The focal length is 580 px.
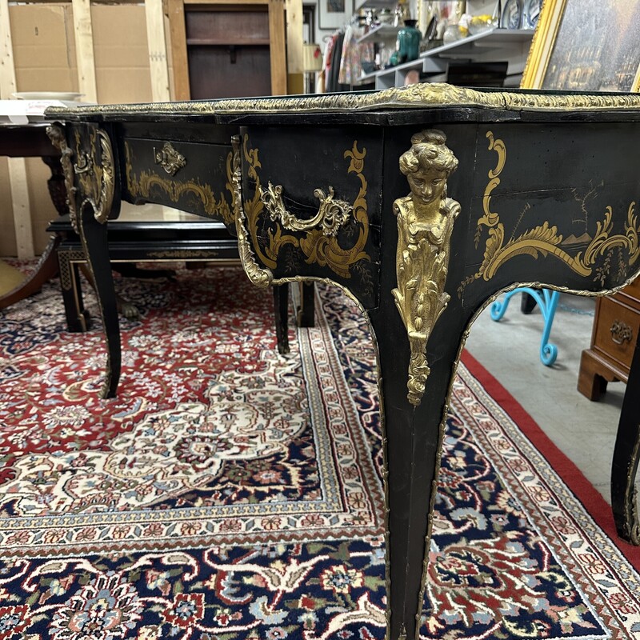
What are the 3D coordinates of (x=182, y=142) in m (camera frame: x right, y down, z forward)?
(-0.28, -0.36, 1.18)

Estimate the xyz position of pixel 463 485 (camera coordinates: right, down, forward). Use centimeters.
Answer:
(36, 41, 145)

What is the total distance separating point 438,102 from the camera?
2.00 feet

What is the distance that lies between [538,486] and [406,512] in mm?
753

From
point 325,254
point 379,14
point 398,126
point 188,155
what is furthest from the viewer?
point 379,14

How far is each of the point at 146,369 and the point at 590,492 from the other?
1.51 meters

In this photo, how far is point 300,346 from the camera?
7.75 feet

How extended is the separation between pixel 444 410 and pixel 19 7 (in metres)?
4.18

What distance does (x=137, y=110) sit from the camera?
1204 millimetres

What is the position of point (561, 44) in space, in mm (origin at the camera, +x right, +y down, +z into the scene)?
(663, -757, 1605)

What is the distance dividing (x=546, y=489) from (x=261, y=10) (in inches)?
144

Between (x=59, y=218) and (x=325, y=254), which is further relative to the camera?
(x=59, y=218)

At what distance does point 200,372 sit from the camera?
6.98 ft

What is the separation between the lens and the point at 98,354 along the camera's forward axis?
7.61 feet

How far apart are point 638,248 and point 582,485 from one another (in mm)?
725

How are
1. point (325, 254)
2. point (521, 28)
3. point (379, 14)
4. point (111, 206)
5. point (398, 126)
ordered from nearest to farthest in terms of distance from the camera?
point (398, 126), point (325, 254), point (111, 206), point (521, 28), point (379, 14)

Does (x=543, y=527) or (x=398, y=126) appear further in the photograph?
(x=543, y=527)

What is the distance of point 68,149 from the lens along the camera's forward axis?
167 cm

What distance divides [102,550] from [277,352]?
3.81 feet

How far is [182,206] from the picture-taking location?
4.12 ft

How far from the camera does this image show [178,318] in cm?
273

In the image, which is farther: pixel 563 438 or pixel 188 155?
pixel 563 438

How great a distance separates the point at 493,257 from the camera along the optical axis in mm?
772
